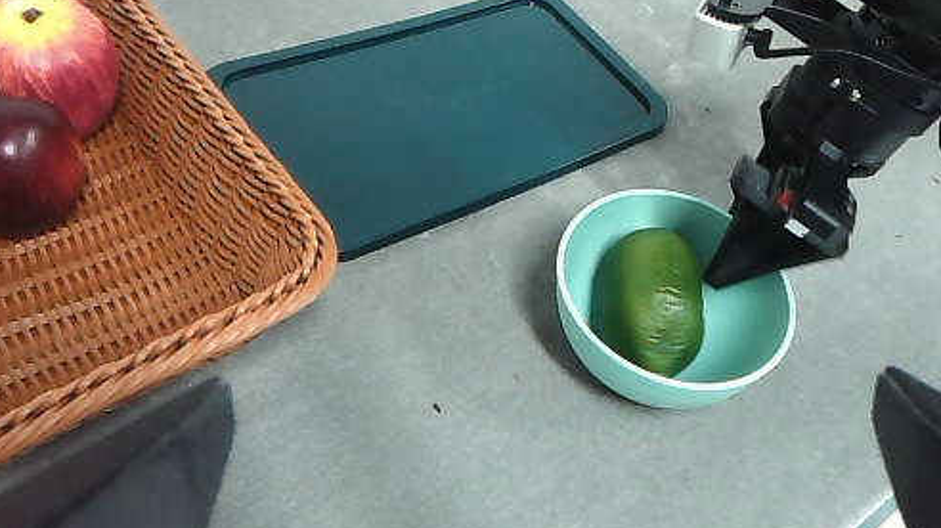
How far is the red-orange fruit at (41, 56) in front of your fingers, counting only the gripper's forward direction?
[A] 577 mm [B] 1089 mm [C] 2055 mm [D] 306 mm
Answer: [D]
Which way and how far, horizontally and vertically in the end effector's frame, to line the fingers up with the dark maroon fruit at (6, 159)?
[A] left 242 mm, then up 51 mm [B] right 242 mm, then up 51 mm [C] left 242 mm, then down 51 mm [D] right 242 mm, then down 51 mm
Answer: [C]
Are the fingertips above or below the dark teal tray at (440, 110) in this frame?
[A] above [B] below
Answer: [B]
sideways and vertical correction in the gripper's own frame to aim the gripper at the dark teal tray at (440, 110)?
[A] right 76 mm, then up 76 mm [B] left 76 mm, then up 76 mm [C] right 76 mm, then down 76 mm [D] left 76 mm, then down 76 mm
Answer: [D]
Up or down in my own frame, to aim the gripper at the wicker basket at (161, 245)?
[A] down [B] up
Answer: [A]
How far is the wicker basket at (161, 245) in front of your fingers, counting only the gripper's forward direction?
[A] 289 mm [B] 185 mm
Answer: [A]
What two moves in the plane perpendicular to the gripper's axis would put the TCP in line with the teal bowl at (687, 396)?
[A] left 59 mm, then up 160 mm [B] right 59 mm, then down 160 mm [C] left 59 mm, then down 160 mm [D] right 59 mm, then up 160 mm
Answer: [B]
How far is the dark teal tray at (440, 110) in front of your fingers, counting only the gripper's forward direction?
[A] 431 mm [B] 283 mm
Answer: [A]
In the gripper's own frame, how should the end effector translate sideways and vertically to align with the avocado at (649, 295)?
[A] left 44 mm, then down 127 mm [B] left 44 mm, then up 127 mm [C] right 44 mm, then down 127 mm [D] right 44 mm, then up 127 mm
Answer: [C]
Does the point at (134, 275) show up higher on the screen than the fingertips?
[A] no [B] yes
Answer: [B]
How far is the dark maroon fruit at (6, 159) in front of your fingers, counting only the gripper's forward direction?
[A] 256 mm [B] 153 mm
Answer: [A]
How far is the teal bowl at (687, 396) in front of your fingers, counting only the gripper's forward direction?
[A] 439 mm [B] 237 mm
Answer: [B]
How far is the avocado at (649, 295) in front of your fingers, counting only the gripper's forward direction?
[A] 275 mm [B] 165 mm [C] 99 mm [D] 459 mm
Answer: [A]
